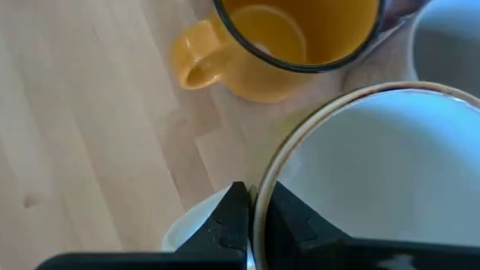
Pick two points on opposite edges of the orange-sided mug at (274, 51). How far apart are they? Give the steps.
True size: about 11.9 cm
Edges: (173, 51), (362, 51)
Size in the image = 362 - 173 = 189 px
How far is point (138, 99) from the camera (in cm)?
38.5
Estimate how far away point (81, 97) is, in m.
0.374
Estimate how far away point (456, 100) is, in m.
0.097
